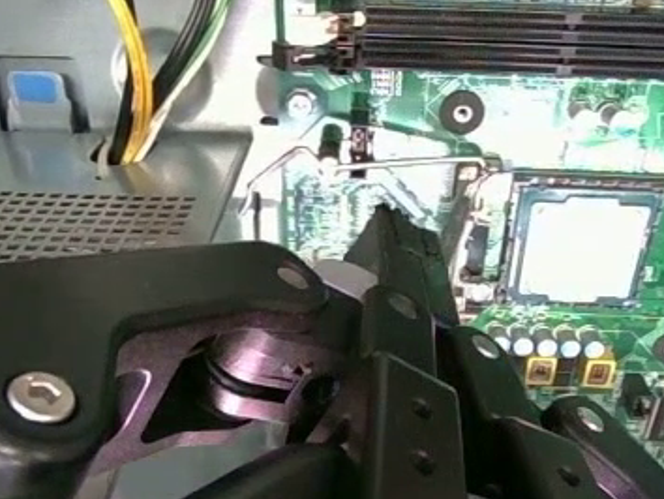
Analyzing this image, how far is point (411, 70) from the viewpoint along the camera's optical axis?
0.19m

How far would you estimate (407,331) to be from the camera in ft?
0.39

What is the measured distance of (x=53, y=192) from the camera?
0.618 feet

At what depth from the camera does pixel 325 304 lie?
0.12 meters

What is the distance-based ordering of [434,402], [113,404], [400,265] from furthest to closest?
[400,265], [434,402], [113,404]

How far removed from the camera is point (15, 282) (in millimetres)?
85

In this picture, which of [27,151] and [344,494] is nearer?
[344,494]

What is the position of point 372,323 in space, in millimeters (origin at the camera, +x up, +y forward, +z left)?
(-12, 115, -6)

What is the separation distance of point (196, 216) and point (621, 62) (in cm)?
11.2

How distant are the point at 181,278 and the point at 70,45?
137 millimetres

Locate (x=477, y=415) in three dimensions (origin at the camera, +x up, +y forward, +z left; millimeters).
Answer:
(-25, 109, -22)

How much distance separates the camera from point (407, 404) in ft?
0.30

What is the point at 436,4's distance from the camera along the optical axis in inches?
7.36

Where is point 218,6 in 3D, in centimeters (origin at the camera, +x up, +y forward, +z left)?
(5.9, 18.5, 2.7)

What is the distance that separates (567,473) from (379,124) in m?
0.13

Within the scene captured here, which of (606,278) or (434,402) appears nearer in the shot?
(434,402)

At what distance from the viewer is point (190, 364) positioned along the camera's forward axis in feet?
0.37

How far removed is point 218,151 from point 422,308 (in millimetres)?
102

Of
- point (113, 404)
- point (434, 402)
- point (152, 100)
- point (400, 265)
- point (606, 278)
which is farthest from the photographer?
point (606, 278)

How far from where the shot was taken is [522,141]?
0.673ft

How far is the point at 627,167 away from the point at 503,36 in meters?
0.05

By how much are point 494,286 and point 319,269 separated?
0.10 m

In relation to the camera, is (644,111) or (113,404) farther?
(644,111)
